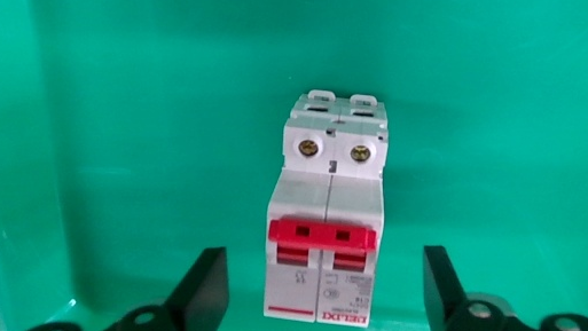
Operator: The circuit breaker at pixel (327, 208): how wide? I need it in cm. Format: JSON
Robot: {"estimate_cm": 3.5}
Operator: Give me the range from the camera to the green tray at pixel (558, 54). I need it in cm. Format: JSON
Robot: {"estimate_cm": 17.9}
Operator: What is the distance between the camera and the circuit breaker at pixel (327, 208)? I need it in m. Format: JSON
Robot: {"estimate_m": 0.137}
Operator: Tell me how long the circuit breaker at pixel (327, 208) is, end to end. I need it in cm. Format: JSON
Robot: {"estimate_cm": 8.3}
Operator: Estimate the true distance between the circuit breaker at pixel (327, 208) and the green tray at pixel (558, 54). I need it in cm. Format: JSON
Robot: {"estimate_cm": 11.3}
